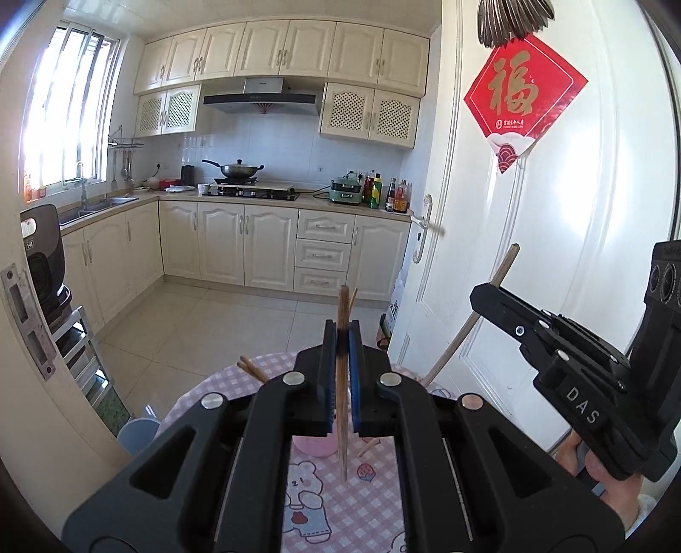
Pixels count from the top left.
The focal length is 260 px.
Relative to the camera, the spot at column 252, row 158 sits at a depth of 2.16 m.
The real-world distance between the spot at column 252, row 158 and the spot at column 271, row 143 is approximately 0.22 m.
The z-distance from the camera to the spot at column 348, row 165 is 2.22 m.
The spot at column 499, row 95 lies at roughly 0.47 m from the camera.
The straight-line distance between the spot at column 301, row 470 and the spot at column 348, row 165 is 2.26 m.
The spot at column 493, row 302 lies at roughly 0.13 m from the camera.
Straight-line distance, the spot at column 493, row 302 to the spot at column 132, row 163: 2.86 m.
